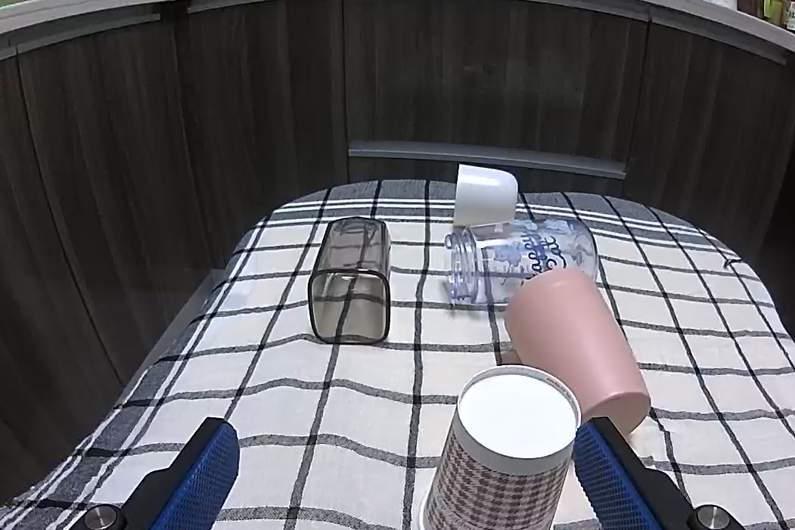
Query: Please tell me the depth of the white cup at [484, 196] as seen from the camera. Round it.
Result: I'd estimate 47 cm.
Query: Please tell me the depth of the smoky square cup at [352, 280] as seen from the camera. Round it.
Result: I'd estimate 32 cm.
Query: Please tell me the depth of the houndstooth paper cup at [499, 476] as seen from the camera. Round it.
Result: I'd estimate 17 cm.
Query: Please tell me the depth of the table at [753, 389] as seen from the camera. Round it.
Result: I'd estimate 30 cm.
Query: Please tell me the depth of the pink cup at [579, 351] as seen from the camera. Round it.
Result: I'd estimate 26 cm.
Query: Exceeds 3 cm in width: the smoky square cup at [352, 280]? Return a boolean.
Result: true
